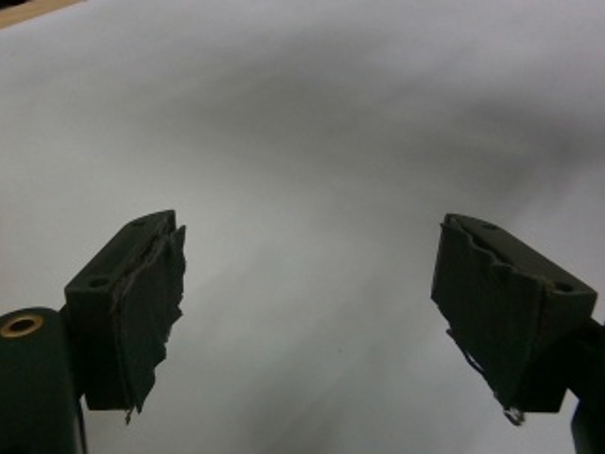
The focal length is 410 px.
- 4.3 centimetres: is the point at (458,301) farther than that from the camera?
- Yep.
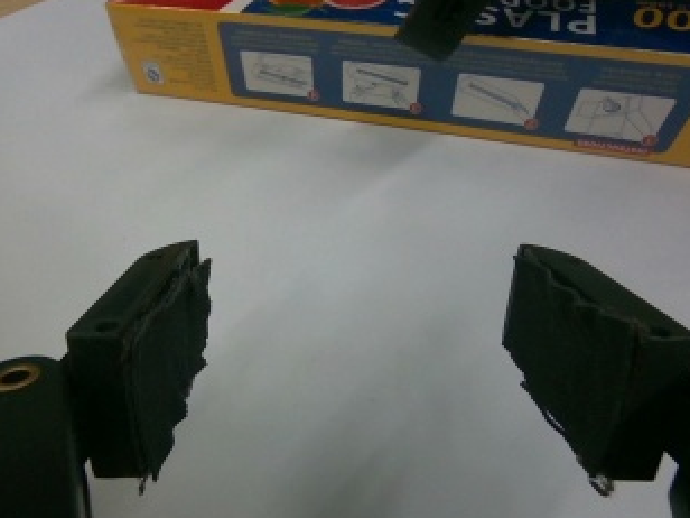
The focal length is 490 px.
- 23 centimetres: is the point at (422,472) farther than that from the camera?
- Nope.
